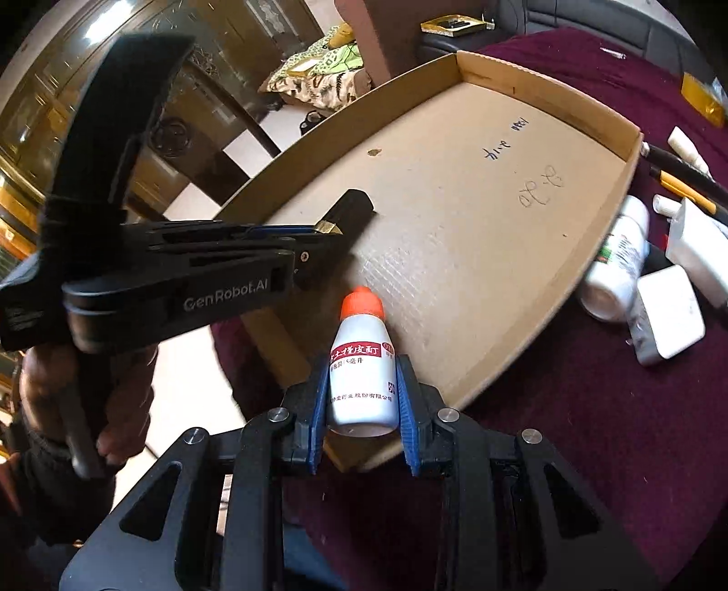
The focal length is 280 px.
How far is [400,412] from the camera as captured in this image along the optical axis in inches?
3.65

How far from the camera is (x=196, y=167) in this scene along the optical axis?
513 millimetres

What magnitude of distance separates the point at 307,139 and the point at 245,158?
2148mm

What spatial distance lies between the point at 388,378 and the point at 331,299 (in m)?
0.081

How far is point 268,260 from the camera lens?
89 mm

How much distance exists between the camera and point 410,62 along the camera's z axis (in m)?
0.959

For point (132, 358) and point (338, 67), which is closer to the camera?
point (132, 358)

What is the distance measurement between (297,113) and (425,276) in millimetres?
2429

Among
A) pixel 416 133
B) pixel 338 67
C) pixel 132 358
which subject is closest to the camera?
pixel 132 358

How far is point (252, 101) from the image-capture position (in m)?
2.199

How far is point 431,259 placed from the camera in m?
0.158

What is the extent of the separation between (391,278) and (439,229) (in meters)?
0.043

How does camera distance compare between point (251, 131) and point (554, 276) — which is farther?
point (251, 131)

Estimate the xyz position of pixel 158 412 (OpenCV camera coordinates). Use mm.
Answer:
(-1163, 666, 1193)

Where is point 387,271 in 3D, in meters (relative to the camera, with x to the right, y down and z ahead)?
(0.016, -0.015, 0.166)

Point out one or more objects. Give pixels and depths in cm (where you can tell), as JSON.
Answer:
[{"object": "plush maroon counter", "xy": [592, 409]}, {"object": "white medicine bottle", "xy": [614, 264]}, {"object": "orange cap", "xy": [362, 304], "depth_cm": 13.5}]

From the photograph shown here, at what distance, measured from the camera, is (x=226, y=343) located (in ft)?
0.648

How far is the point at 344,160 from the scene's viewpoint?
0.741 ft
